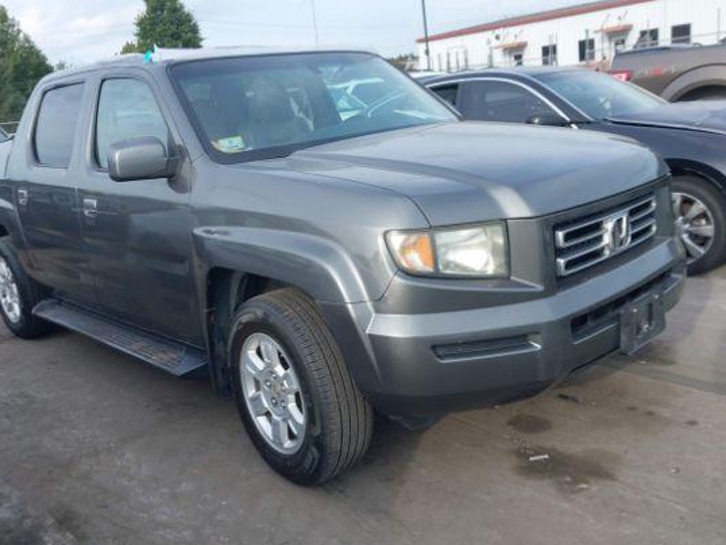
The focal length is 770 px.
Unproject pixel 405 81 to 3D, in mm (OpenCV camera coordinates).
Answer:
(253, -1138, 4593)

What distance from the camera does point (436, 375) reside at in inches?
105

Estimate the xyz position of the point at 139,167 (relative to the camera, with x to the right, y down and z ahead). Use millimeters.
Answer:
(-972, -455, 3323)

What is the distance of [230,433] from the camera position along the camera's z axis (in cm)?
379

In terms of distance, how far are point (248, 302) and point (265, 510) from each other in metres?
0.83

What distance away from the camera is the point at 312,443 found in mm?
3009

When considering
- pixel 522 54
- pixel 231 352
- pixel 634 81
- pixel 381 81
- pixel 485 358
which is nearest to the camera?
pixel 485 358

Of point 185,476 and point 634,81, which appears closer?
point 185,476

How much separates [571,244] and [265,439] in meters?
1.50

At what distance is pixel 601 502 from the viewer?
9.61ft

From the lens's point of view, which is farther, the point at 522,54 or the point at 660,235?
the point at 522,54

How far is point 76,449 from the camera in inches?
149

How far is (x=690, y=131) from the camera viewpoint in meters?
5.49

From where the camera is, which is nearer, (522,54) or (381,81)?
(381,81)

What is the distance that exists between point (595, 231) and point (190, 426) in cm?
220

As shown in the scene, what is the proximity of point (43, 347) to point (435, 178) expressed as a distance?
3.76 meters

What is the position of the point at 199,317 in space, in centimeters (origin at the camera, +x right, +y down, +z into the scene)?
(-76, 21, 356)

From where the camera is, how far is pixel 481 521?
9.44 feet

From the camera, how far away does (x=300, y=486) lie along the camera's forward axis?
10.6 ft

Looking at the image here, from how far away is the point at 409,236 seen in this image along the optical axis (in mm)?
2665

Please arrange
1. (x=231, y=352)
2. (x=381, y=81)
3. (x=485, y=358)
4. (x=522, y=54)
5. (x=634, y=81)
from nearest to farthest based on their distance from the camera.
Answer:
(x=485, y=358), (x=231, y=352), (x=381, y=81), (x=634, y=81), (x=522, y=54)

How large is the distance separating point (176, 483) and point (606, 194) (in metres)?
2.17

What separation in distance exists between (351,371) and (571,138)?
156 cm
